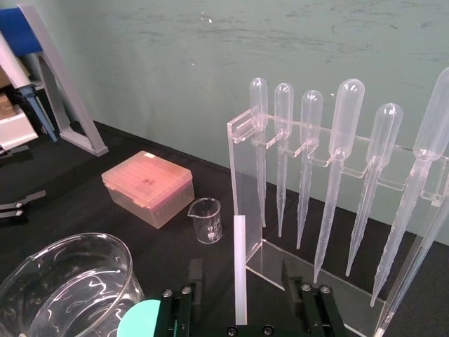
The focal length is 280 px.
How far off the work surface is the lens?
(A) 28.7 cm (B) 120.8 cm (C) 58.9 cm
(A) 28.7 cm
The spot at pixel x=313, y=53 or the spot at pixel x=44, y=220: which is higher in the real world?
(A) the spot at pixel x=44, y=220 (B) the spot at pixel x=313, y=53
(B) the spot at pixel x=313, y=53
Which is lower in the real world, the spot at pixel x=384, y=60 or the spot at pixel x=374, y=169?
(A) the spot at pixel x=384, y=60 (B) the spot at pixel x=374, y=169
(A) the spot at pixel x=384, y=60
